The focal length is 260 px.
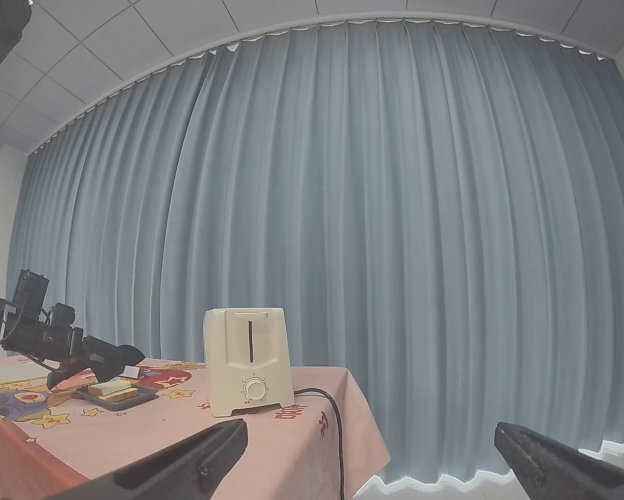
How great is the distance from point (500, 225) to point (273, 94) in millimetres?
1487

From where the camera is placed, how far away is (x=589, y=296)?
0.855 m

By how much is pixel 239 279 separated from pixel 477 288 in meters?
1.148

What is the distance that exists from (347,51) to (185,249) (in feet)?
5.081

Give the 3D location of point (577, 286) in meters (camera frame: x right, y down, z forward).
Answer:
(1.280, 0.130, 0.887)

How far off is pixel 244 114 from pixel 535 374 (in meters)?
2.114

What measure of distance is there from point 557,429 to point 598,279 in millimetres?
818

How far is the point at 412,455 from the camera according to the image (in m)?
0.961

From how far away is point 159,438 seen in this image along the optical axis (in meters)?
0.268

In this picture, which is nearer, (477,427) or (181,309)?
(477,427)

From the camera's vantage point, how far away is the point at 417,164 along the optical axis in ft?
4.093

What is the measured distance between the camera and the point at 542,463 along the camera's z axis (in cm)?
4.6

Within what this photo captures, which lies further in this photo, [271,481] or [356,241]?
[356,241]

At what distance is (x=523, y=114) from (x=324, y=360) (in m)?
1.743

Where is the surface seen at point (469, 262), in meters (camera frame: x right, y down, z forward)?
(0.703, 0.040, 1.067)

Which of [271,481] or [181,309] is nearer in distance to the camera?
[271,481]

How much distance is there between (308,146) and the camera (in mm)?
1400

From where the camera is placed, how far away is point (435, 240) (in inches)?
44.82

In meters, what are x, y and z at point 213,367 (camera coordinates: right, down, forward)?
(-0.150, 0.164, 0.363)

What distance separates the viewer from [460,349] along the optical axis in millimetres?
1009

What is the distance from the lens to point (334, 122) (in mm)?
1422
